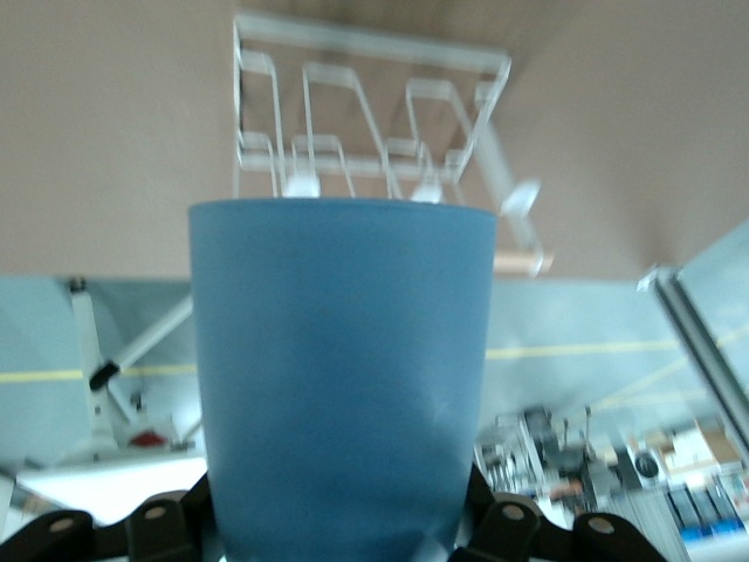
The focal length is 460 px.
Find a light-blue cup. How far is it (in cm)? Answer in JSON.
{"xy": [342, 309], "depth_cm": 8.3}
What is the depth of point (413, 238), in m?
0.084
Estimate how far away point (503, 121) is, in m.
0.450
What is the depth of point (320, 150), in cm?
44.0
